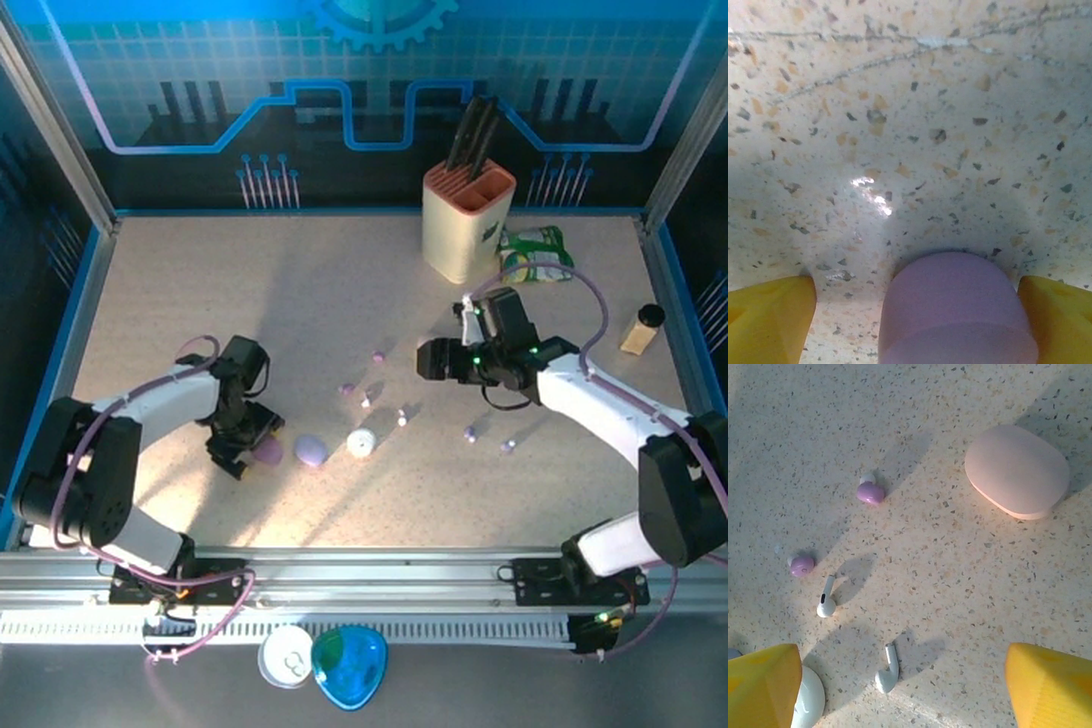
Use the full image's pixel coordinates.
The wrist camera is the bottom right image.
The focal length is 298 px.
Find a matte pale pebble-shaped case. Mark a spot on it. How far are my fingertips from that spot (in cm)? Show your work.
Where the fingertips would meet: at (902, 659), depth ≈ 9.3 cm
Matte pale pebble-shaped case: at (1017, 470), depth ≈ 15.9 cm
Forward = object depth − fingertip depth = 15.9 − 9.3 = 6.6 cm
Right of the fingertips ≈ 6.3 cm
Down from the fingertips ≈ -7.7 cm
Distance = √(forward² + right² + down²) = √(6.6² + 6.3² + (-7.7)²) = 11.9 cm
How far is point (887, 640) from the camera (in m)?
0.214
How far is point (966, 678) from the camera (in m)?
0.185
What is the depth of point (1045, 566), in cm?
17.1
